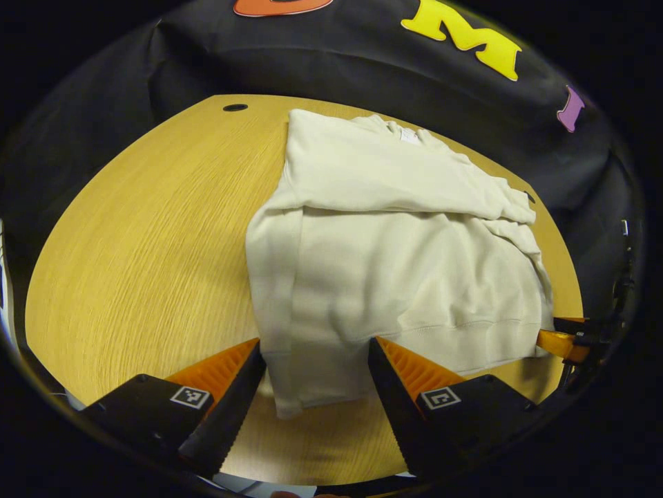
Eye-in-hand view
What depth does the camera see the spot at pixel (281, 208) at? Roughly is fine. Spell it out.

Eighteen centimetres

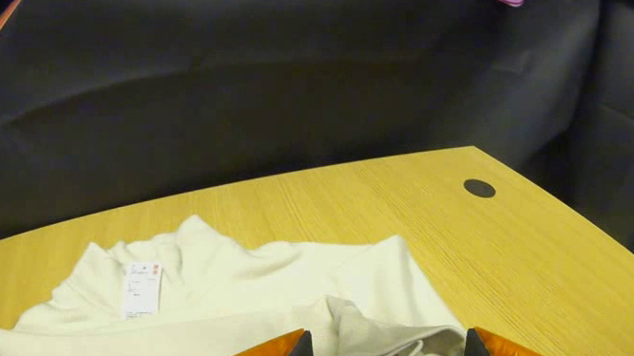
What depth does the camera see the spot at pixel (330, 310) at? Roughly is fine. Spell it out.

Twenty-two centimetres

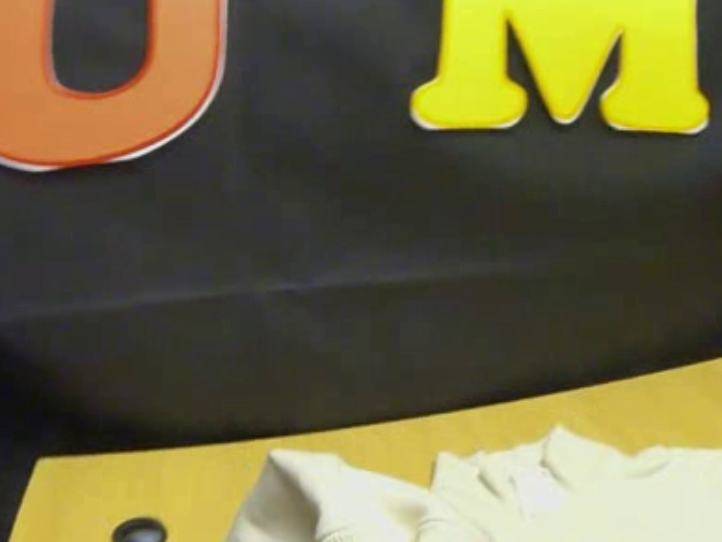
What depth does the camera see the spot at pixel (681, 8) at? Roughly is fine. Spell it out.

Fifty-three centimetres

